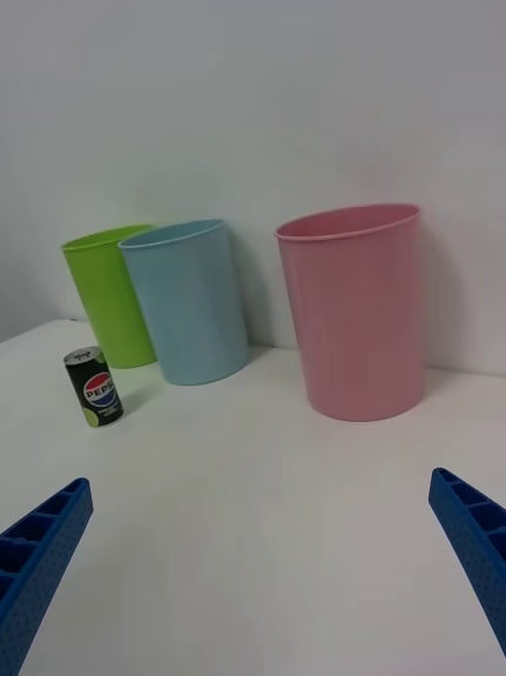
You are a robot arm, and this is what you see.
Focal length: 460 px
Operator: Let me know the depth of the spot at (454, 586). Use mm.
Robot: 313 mm
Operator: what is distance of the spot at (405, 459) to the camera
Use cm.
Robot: 44.1 cm
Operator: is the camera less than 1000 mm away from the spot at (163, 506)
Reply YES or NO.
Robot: YES
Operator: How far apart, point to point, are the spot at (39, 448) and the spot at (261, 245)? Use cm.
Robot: 41.5 cm
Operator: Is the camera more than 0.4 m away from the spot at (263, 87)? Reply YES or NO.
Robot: YES
